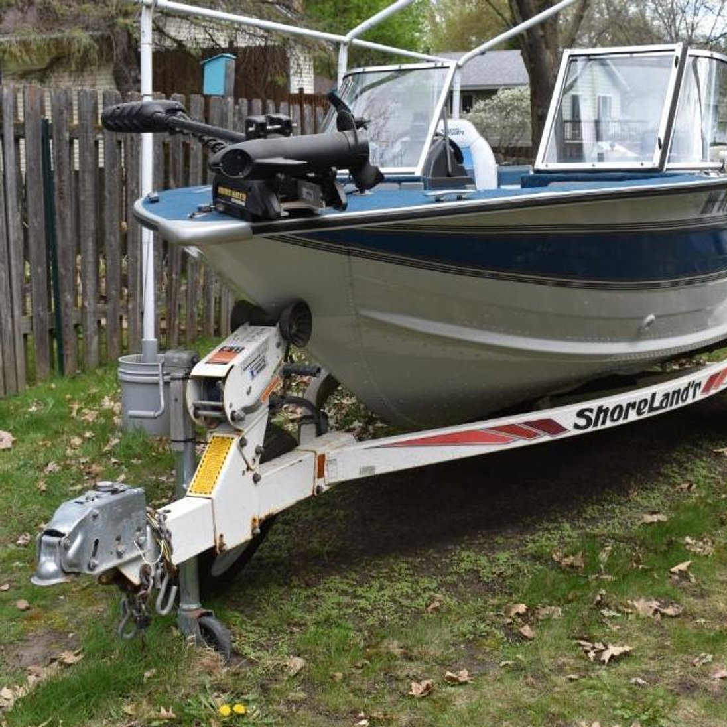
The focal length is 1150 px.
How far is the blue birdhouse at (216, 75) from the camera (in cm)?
937.5
